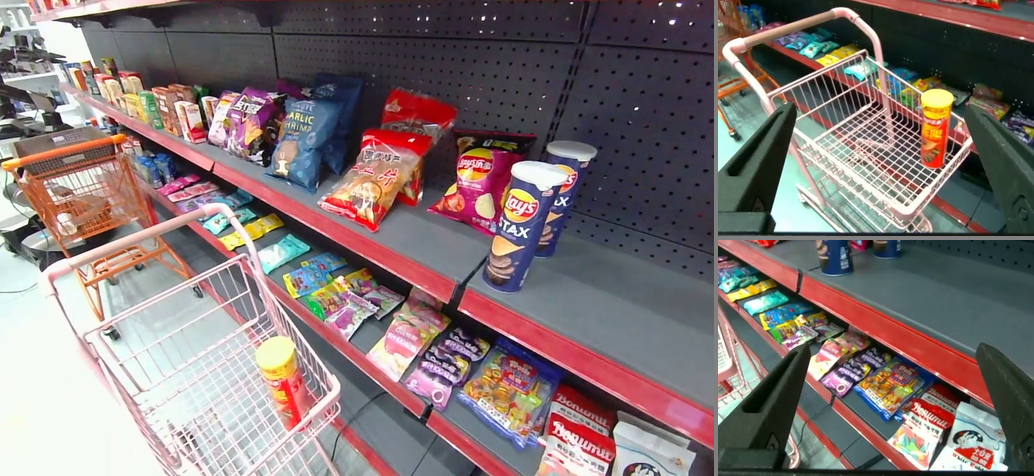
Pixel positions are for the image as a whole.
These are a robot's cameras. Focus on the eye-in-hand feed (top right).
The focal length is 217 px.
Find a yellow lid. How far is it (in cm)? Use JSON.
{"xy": [937, 98], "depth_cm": 47.0}
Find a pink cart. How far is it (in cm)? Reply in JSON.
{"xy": [786, 29], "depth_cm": 60.4}
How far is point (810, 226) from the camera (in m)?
1.031
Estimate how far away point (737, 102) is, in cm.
179.0
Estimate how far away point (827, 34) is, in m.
1.377
